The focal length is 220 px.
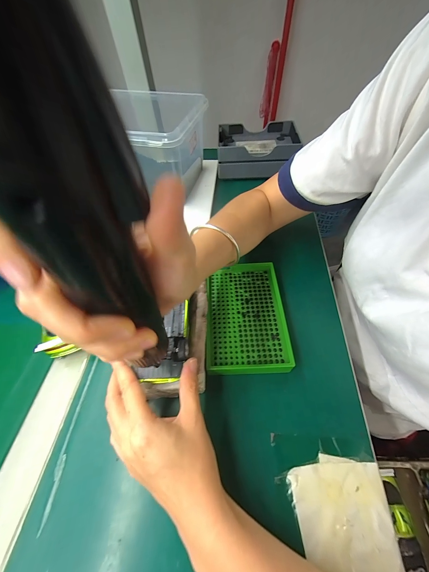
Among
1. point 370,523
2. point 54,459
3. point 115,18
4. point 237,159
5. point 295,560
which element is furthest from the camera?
point 115,18

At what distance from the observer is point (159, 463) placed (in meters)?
0.162

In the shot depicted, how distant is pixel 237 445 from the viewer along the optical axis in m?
0.210

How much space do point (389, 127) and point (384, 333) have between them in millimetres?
184

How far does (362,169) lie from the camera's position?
8.24 inches

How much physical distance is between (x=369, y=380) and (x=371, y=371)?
13 mm

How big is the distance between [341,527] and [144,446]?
0.553 feet

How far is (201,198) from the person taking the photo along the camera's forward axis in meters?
0.421

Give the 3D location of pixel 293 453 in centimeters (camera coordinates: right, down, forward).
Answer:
(7.3, 15.3, 20.6)

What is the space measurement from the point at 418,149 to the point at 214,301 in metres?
0.229

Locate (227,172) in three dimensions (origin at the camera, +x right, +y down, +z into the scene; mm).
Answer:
(26, -224, 443)

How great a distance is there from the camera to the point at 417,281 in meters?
0.191

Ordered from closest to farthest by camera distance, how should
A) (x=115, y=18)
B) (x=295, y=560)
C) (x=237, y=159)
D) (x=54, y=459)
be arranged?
(x=295, y=560)
(x=54, y=459)
(x=237, y=159)
(x=115, y=18)

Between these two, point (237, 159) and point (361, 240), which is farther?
point (237, 159)

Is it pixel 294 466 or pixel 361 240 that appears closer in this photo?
pixel 294 466

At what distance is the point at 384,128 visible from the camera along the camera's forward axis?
0.597ft

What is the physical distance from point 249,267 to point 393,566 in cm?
28.4

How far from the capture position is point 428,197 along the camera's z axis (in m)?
0.174

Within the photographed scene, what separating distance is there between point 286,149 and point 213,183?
0.473 ft

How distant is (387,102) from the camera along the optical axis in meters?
0.174

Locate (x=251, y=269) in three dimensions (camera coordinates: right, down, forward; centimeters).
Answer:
(5.1, -2.3, 30.8)

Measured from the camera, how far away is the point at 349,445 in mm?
207

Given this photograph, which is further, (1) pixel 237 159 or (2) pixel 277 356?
(1) pixel 237 159
